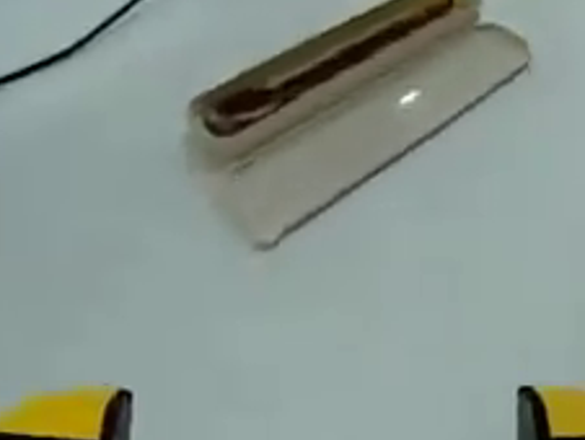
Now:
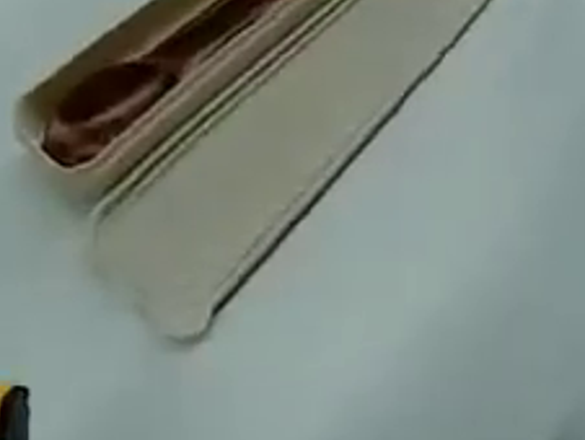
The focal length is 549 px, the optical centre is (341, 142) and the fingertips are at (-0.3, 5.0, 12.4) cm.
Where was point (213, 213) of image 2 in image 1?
[302, 179]
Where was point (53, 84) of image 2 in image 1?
[214, 93]
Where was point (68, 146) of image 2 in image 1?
[220, 126]
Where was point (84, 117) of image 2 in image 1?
[232, 113]
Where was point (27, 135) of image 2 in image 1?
[194, 118]
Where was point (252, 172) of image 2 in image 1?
[331, 159]
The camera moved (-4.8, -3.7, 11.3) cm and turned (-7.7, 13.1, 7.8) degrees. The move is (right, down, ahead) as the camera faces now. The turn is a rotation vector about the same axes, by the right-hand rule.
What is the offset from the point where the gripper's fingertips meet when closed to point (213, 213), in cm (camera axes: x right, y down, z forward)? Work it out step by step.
In image 1: (302, 179)
Lens distortion: small
Corrected for the turn = (302, 179) rotated by (7.7, -13.1, -7.8) degrees = (172, 119)
Parallax in y = 119 − 213 = -94 px
Pixels from centre = 119 − 142 = -23 px
Depth = (focal length × move down − pixels from centre × move ahead) ÷ parallax = (549 × (-3.7) − (-23) × 11.3) ÷ (-94) = (-2031.3 − (-259.9)) ÷ (-94) = -1771.4 ÷ (-94) = 18.8 cm
Right of the camera = (x − centre x) × depth ÷ focal length = (213 − 341) × 18.8 ÷ 549 = -4.4 cm
Down from the camera = (y − centre y) × depth ÷ focal length = (213 − 142) × 18.8 ÷ 549 = 2.4 cm
Offset = (right, down, depth) − fingertips = (-4.4, 2.4, 18.8) − (-0.3, 5.0, 12.4) = (-4.1, -2.6, 6.4) cm
Between the fingers? no
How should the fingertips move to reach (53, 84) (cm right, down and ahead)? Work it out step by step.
In image 1: (214, 93)
Lens distortion: too large to triangulate
Depth ≈ 19.4 cm
Right of the camera ≈ -11.3 cm
Down from the camera ≈ -2.3 cm
Offset = (right, down, depth) − fingertips = (-11.3, -2.3, 19.4) − (-0.3, 5.0, 12.4) = (-11.0, -7.3, 7.0) cm
Between the fingers? no
